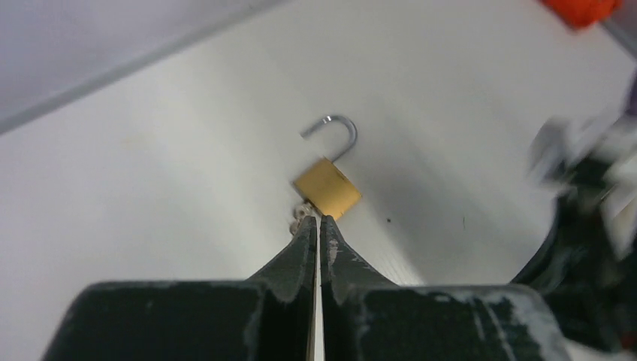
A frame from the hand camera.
The forward distance from the fingertips along the gripper's pointing direction to the brass padlock is 154 mm.
